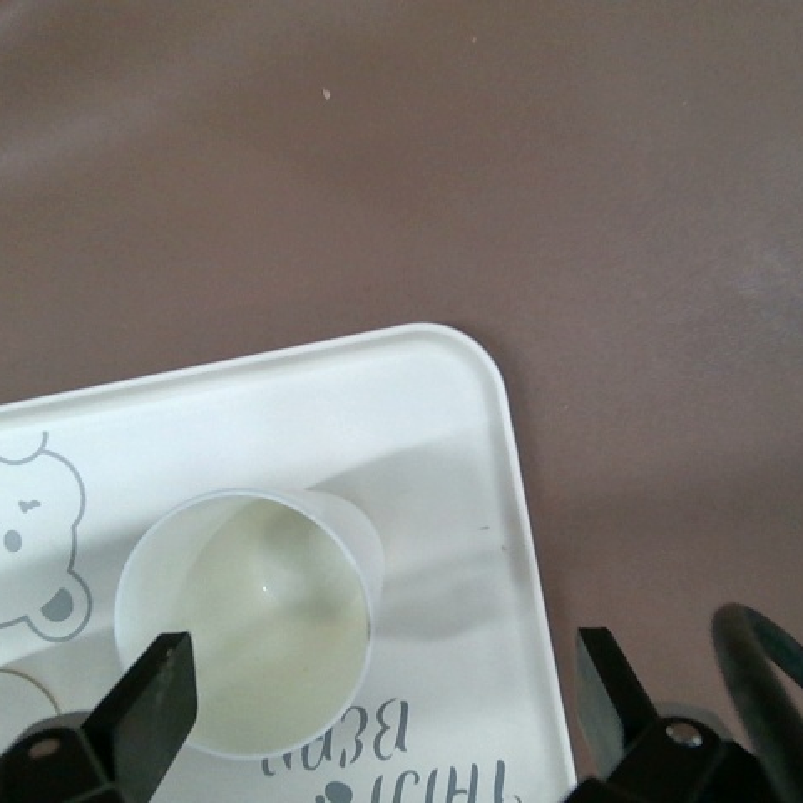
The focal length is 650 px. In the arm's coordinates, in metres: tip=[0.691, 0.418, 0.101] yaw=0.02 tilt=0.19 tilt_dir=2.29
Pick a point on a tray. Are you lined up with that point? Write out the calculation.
Tray: pixel (19, 502)
Spot straight below the gripper: (428, 559)
Offset right in the image ≈ -0.180 m
Offset up in the image ≈ 0.022 m
Image right, in the arm's axes = (cos(yaw), sin(yaw)) = (cos(0.02), sin(0.02)) = (1.000, 0.020)
Image up, in the arm's axes = (-sin(yaw), cos(yaw)) = (-0.020, 1.000)
Move = offset right * image right + offset up * image up = -0.180 * (1.000, 0.020) + 0.022 * (-0.020, 1.000) = (-0.180, 0.018) m
Goal = tip + move = (0.691, 0.418) + (-0.180, 0.018) = (0.511, 0.436) m
Length of the move = sqrt((-0.180)^2 + 0.018^2) = 0.181 m
Lined up (within 0.02 m)? 0.181 >= 0.02, so no
